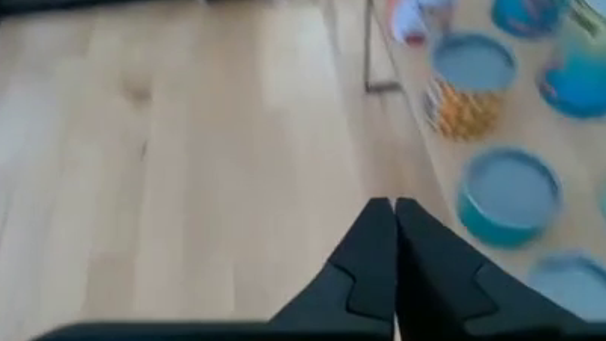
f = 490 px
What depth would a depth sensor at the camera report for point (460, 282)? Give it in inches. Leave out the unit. 2.7
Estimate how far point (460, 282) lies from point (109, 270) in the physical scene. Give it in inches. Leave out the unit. 19.3
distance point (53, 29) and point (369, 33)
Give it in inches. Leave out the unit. 18.0
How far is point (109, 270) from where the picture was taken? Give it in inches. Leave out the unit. 19.8
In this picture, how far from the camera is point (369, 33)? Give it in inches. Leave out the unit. 26.3
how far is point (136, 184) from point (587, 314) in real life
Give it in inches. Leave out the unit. 18.0
